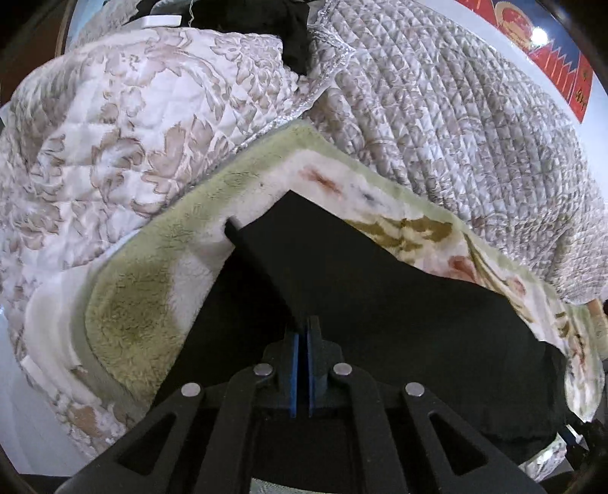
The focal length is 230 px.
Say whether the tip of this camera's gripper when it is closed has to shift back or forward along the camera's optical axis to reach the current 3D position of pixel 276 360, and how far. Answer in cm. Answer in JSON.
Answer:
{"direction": "back", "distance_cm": 4.7}

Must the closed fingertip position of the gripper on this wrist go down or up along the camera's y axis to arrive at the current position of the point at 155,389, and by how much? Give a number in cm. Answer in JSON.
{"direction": "down", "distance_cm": 3.4}

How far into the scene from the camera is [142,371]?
0.096 metres

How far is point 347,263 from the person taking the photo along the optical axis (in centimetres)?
18.5

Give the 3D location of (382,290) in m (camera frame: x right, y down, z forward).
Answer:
(0.063, 0.023, 0.172)

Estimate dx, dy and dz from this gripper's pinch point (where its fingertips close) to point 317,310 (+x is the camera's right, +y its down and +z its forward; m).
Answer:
(0.011, -0.003, 0.017)

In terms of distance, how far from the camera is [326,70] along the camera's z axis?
33.1 cm

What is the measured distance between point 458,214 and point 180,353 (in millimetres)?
566

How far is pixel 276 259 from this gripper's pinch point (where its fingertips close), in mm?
47

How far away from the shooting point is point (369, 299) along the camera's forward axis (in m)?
0.164

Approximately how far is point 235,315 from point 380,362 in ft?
0.309

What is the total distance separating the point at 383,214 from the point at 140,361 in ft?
1.031

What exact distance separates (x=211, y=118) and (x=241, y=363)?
0.690 ft

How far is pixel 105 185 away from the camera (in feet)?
0.413

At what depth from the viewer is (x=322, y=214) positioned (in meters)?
0.219

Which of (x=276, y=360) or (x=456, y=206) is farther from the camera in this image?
(x=456, y=206)

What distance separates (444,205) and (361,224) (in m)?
0.317

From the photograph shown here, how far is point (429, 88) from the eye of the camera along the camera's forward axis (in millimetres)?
328

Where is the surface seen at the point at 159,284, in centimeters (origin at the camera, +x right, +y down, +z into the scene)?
(-8.9, 1.5, 12.9)

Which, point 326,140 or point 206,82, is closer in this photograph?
point 206,82

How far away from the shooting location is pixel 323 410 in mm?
63

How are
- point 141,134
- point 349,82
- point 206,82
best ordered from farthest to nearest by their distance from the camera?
1. point 349,82
2. point 206,82
3. point 141,134

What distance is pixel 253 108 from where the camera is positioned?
246 millimetres

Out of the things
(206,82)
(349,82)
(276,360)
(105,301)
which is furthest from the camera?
(349,82)

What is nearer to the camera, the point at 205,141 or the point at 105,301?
the point at 105,301

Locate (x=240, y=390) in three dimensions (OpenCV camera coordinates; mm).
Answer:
(-19, 41, 65)

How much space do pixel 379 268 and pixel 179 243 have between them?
0.157 metres
